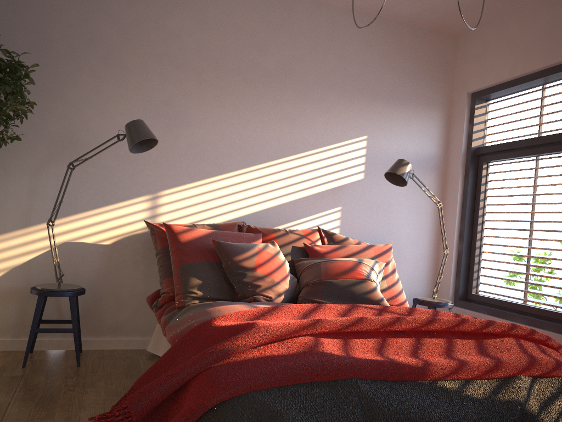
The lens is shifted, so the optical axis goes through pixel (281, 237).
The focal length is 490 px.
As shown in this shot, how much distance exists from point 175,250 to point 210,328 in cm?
110

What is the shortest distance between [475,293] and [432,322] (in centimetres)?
243

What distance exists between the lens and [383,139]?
434 centimetres

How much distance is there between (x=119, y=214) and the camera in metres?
3.60

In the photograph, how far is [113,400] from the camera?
104 inches

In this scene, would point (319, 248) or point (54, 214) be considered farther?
point (319, 248)

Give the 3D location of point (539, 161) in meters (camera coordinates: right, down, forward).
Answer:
(2.03, -0.60, 3.81)

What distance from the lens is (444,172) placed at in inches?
180

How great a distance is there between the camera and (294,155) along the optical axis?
405 cm

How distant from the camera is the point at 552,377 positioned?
84.7 inches

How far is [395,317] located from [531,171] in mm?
2459

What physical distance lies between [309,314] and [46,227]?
2160mm

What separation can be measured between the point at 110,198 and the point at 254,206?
1.11 meters

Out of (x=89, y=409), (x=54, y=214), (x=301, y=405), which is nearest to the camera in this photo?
(x=301, y=405)

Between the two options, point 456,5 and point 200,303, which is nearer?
point 200,303

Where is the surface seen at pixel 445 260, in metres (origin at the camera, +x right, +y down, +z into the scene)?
(1.41, 0.20, 4.16)

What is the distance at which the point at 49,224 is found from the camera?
3267 millimetres

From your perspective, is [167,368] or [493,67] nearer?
[167,368]

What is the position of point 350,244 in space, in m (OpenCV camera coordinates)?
(0.56, 0.05, 3.90)

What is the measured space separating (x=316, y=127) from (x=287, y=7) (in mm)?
989

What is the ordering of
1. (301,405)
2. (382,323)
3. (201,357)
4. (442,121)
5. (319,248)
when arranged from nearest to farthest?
(301,405) < (201,357) < (382,323) < (319,248) < (442,121)

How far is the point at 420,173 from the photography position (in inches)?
177

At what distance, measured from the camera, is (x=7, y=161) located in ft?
11.0
